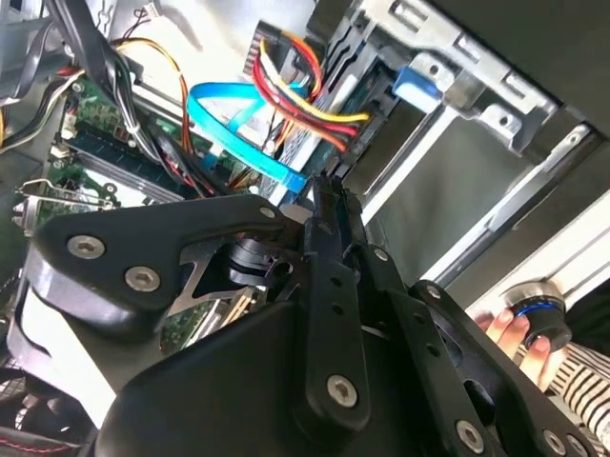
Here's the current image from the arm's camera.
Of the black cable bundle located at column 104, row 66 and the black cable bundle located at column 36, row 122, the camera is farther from the black cable bundle located at column 36, row 122.
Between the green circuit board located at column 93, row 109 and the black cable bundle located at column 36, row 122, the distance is 46 millimetres.
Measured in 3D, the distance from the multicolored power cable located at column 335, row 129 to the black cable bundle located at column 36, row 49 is 169 millimetres.
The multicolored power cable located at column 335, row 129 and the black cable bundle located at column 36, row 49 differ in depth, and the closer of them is the multicolored power cable.
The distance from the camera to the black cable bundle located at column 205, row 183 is 254 millimetres.
